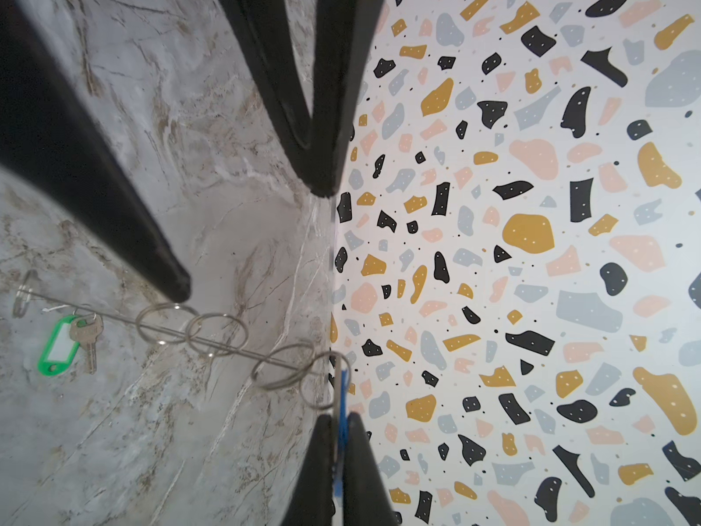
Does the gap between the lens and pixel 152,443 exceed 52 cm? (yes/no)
no
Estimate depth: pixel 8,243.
21.8 cm
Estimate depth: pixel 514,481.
46.0 cm
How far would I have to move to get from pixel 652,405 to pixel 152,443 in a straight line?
59.6 cm
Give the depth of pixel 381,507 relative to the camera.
6.1 cm
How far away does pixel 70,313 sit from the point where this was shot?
25.2 cm
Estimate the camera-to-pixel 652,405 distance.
38.3 cm
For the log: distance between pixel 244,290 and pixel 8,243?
23.1 cm
